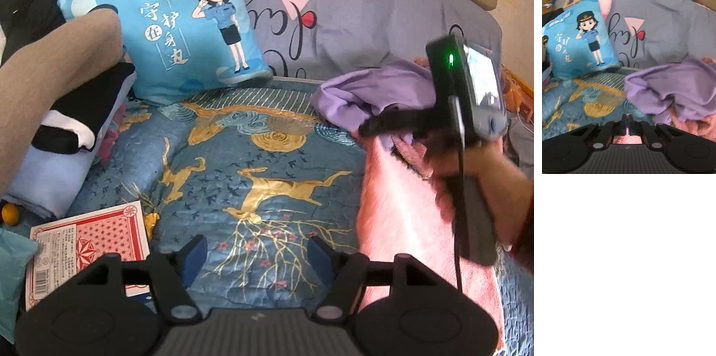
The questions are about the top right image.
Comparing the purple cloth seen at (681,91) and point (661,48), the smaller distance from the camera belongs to the purple cloth seen at (681,91).
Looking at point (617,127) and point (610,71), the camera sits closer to point (617,127).
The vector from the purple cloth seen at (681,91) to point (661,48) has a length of 276 millimeters.
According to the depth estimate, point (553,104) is 316 millimeters from the camera.
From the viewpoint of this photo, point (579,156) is 40 millimeters away.
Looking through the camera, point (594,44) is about 389 millimeters away.
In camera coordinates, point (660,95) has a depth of 237 millimeters.
